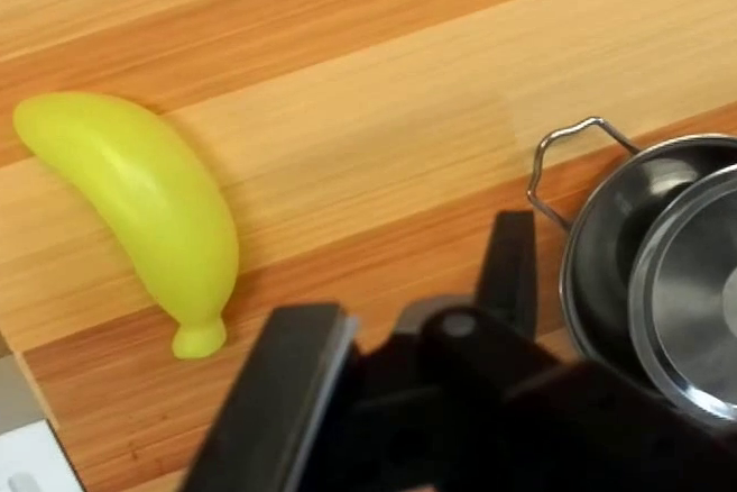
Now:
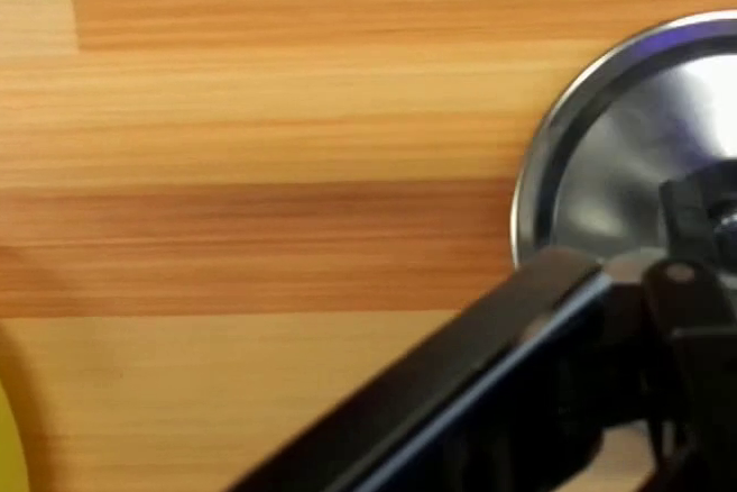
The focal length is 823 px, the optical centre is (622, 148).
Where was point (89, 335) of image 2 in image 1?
[239, 103]
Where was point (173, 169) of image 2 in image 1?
out of view
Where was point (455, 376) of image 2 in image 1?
on the gripper
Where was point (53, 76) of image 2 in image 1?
out of view
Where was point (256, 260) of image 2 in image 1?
[339, 15]
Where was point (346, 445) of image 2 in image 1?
on the gripper
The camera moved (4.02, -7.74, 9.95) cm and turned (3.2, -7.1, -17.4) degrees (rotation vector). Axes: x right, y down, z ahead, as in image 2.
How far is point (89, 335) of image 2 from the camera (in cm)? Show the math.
Same point in image 1: (239, 103)
Lens distortion: small
With the camera's turn undone = (239, 103) rotated by (-3.2, 7.1, 17.4) degrees = (379, 58)
Shift in x = 379 − 89 = 290 px
Pixels from centre = 379 − 622 = -243 px
Depth = (focal length × move right − pixels from centre × move ahead) / shift = (823 × 4.02 − (-243) × 9.95) / 290 = (3308.46 − (-2417.85)) / 290 = 5726.31 / 290 = 19.7 cm
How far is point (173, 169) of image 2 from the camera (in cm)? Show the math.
Same point in image 1: out of view, so can't triangulate
Depth ≈ 19.0 cm
